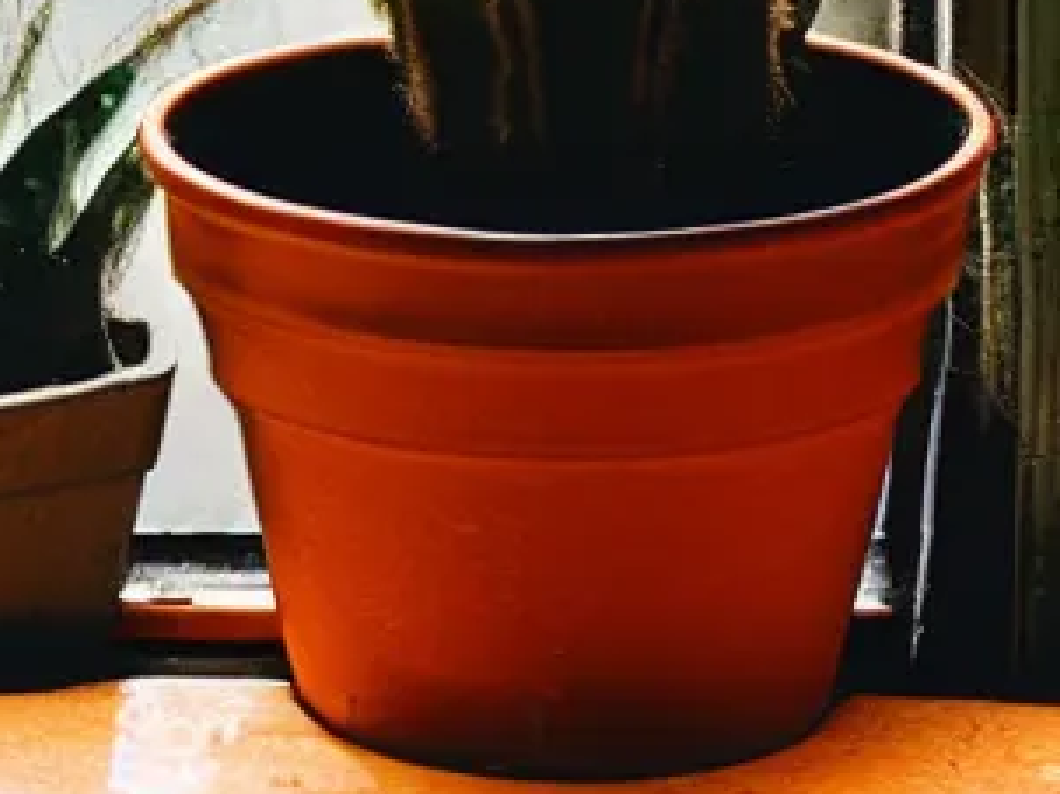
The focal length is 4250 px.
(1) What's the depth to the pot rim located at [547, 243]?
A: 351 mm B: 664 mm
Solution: B
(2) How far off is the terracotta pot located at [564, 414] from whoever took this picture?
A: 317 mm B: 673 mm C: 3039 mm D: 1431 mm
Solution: B
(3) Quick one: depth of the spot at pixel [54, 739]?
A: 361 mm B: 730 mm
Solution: B
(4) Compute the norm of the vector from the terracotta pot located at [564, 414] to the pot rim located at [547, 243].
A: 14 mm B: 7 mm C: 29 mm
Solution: C
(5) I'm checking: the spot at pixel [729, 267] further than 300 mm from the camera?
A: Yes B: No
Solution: A
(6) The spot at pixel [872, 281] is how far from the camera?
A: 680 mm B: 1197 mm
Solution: A
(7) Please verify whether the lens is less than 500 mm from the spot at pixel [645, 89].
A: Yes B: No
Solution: B
